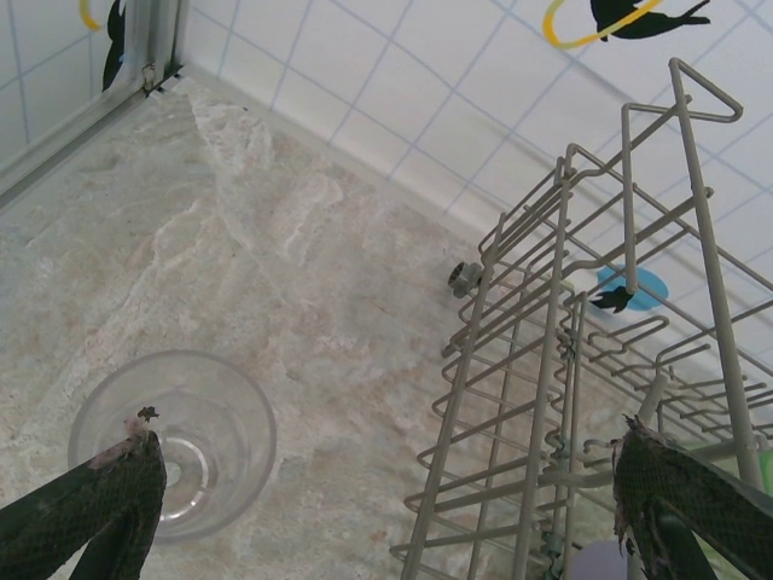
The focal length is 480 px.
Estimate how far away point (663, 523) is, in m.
0.082
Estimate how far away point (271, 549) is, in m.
0.278
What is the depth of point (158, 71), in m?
0.463
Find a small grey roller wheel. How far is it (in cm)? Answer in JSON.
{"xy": [465, 277], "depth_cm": 42.3}
